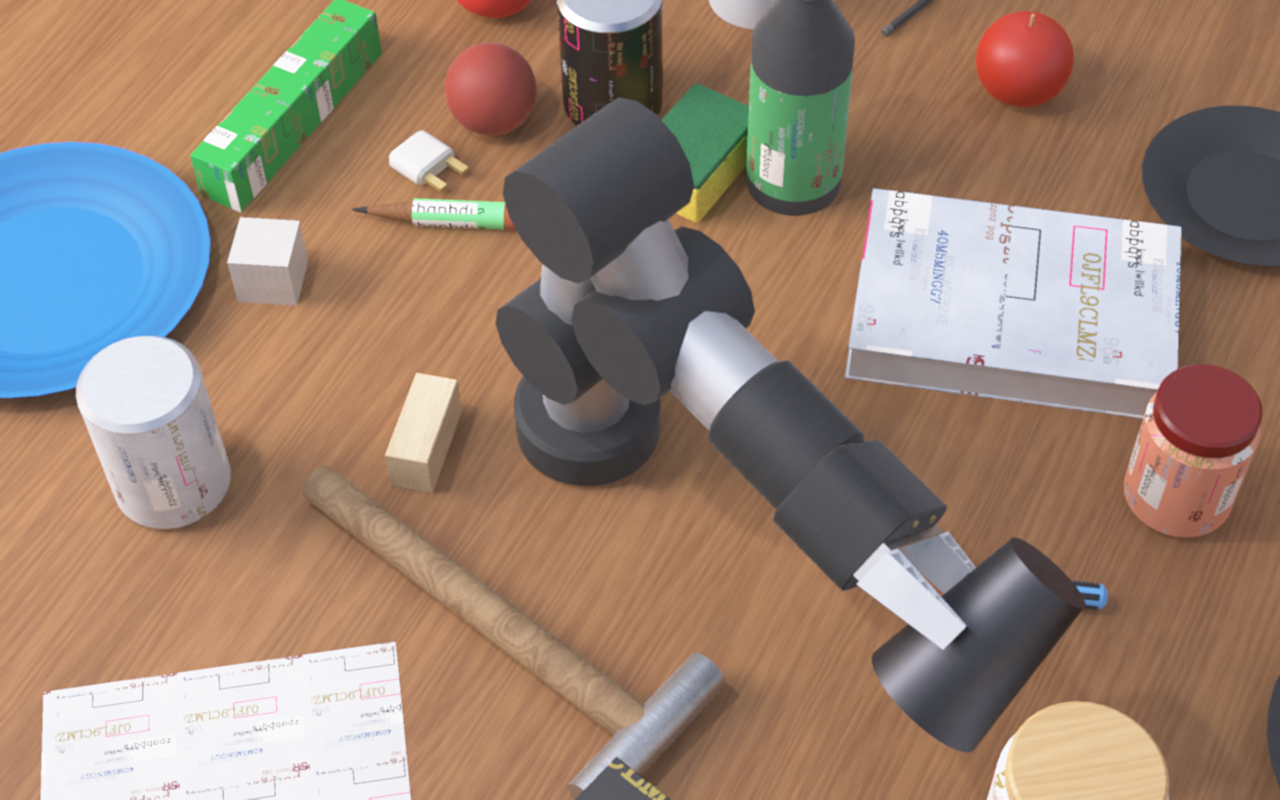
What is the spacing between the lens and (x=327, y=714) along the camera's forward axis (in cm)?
117.1

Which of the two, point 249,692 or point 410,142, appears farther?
point 410,142

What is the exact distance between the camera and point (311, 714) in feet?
3.843

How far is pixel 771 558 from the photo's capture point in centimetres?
123.3

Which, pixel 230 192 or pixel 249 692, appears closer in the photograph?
pixel 249 692

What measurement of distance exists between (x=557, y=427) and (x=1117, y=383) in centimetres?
36.0

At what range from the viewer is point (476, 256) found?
1.387 metres

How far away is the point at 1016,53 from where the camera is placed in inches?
55.90

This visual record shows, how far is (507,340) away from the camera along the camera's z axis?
1.205m

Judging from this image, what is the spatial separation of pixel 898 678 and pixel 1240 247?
488mm

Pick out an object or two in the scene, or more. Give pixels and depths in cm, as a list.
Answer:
- can (154, 431): 116.9 cm
- hammer (527, 637): 117.2 cm

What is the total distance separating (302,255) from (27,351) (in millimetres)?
194

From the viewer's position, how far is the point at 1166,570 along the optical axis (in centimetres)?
122.4

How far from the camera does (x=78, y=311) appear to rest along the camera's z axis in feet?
4.448

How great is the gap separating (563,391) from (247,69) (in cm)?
47.1

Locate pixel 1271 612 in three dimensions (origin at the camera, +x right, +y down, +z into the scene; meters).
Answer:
(0.384, 0.129, 1.205)

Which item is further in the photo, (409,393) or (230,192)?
(230,192)

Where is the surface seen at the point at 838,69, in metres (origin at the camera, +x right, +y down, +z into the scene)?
(0.131, -0.217, 1.304)
